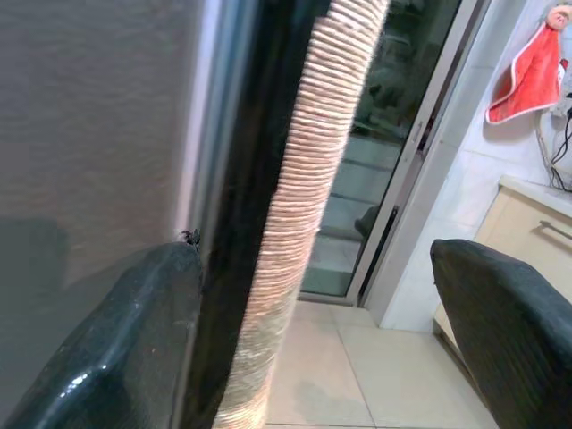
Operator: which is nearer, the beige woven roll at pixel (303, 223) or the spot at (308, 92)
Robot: the spot at (308, 92)
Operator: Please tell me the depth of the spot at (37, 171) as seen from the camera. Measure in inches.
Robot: 3.5 inches
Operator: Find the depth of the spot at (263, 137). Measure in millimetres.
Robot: 91 millimetres
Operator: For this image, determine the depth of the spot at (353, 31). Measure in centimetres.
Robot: 8.6 centimetres
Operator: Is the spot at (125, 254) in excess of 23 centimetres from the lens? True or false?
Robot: false
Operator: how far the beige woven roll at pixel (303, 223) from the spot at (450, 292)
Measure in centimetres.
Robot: 4.4 centimetres
